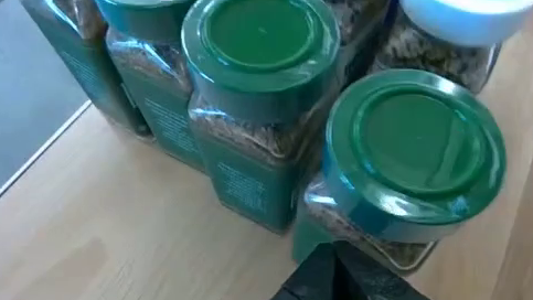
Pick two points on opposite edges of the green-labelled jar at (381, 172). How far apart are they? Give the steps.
Real size ~ 4.0 cm
Edges: (324, 153), (484, 208)
Size in pixels = sqrt((484 - 324)**2 + (208 - 153)**2) = 169 px
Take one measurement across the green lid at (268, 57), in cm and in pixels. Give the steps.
Real size ~ 3.9 cm
Edges: (188, 57), (336, 57)
Size in pixels = 336 - 188 = 148 px
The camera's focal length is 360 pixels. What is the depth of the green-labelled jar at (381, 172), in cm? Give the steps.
Depth = focal length * real size / size in pixels = 360 * 4.0 / 169 = 8.5 cm
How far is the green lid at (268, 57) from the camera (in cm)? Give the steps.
Depth = focal length * real size / size in pixels = 360 * 3.9 / 148 = 9.5 cm
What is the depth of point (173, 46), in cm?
12.2
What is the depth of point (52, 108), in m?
1.205
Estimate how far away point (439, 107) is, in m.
0.093
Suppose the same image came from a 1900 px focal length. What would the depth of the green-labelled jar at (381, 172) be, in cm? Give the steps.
Depth = focal length * real size / size in pixels = 1900 * 4.0 / 169 = 45.0 cm
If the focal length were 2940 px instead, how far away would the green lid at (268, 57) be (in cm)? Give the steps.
Depth = focal length * real size / size in pixels = 2940 * 3.9 / 148 = 77.5 cm
